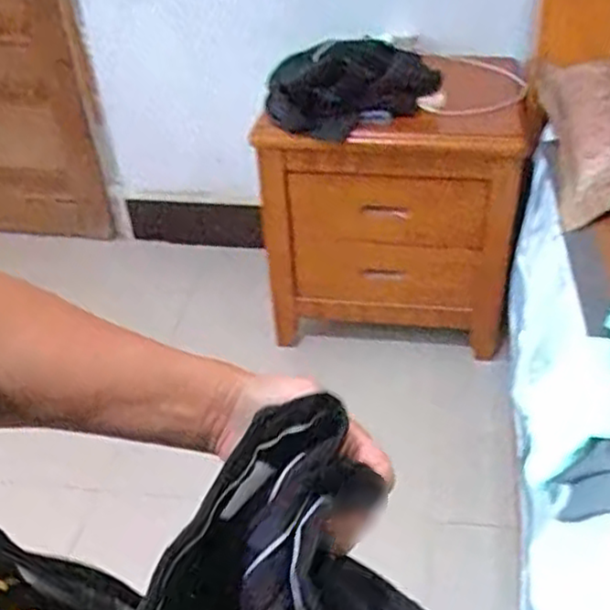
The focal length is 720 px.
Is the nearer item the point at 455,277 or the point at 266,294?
the point at 455,277

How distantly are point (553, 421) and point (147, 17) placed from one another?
1435 mm

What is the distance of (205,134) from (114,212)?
0.36 meters

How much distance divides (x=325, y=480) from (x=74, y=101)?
5.892ft

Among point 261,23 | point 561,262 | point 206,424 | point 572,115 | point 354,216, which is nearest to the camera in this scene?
point 206,424

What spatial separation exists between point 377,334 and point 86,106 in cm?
96.8

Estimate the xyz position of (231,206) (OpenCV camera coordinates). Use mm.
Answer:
(-187, -253, 1906)

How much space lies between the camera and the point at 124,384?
17.56 inches

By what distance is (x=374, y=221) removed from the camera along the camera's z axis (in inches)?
57.10

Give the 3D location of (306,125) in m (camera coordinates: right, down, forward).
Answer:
(0.005, -0.336, 1.394)

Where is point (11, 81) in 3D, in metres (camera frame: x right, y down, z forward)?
(-0.733, -0.555, 1.901)

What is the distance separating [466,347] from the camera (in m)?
1.53

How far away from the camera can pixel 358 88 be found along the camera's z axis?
1.35 metres

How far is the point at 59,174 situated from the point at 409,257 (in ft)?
3.42

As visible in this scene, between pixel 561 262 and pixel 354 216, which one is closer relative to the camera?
pixel 561 262

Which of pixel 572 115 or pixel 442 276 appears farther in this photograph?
pixel 442 276

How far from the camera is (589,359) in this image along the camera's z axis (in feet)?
2.71

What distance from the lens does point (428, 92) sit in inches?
53.47

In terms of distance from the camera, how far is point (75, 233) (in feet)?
6.75

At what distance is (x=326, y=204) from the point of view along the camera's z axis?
144.9cm

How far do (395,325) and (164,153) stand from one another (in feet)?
2.64

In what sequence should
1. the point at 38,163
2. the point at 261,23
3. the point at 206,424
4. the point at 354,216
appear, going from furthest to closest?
the point at 38,163 > the point at 261,23 > the point at 354,216 > the point at 206,424

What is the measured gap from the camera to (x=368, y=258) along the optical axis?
1.51 m
